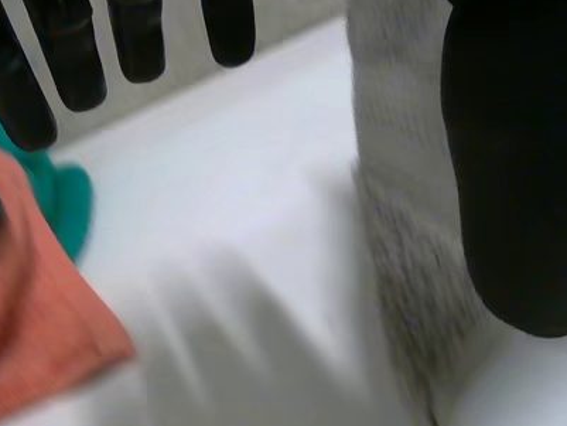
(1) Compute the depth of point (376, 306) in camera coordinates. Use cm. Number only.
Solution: 22.3
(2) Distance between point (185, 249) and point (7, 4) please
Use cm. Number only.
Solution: 43.5
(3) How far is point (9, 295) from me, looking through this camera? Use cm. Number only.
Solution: 25.4
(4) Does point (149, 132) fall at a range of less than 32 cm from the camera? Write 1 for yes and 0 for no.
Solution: 0
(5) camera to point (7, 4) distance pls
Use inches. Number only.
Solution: 22.9
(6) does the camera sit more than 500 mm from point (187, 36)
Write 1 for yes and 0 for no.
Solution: 1
